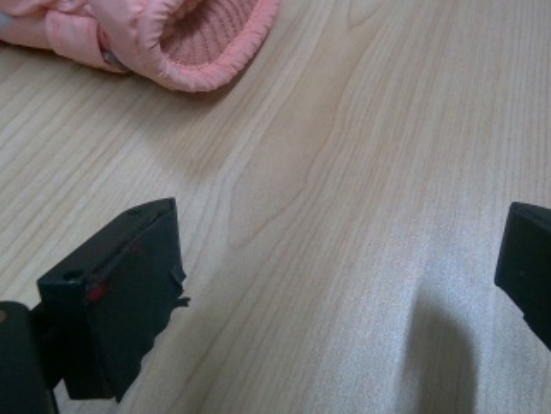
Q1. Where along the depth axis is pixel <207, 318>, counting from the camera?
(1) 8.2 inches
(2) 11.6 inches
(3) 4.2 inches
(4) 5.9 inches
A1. 3

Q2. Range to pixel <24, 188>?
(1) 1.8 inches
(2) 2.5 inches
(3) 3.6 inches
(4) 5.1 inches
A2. 4

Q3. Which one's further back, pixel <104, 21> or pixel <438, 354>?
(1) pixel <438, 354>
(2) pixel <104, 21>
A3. 2

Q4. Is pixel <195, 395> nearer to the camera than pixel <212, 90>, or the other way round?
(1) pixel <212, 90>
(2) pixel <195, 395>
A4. 2

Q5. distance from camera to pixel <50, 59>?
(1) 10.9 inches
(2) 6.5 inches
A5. 2

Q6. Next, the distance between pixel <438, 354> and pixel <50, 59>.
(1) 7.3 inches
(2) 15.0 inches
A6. 1

